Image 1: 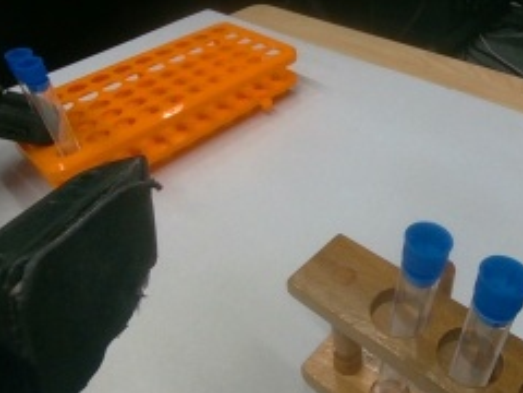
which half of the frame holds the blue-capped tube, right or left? left
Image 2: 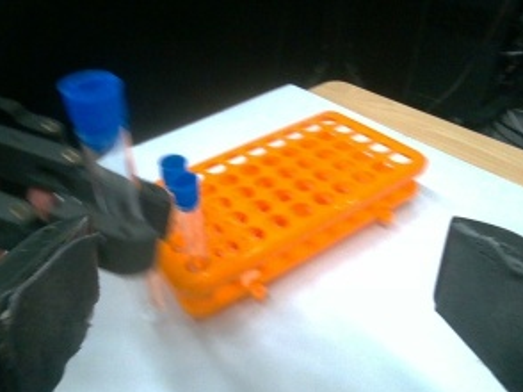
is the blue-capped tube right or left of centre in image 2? left
